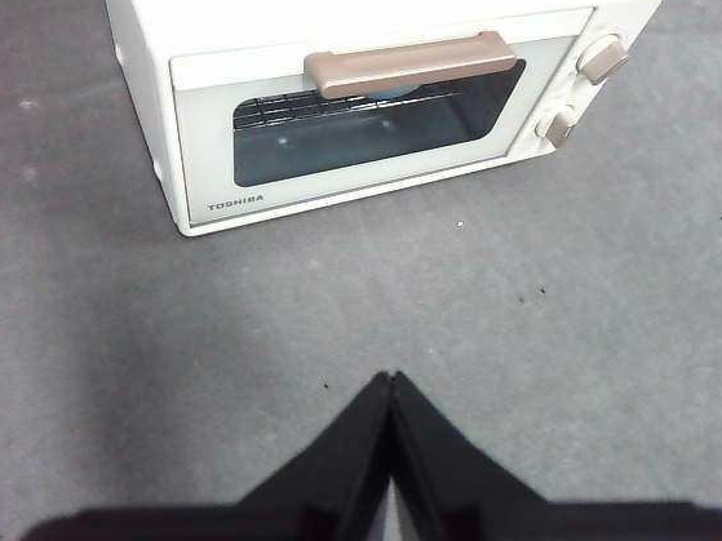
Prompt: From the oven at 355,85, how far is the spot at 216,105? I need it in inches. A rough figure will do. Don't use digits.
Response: three inches

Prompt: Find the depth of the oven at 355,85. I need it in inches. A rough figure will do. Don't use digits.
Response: thirteen inches

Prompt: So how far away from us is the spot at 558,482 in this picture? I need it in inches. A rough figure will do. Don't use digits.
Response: seventeen inches

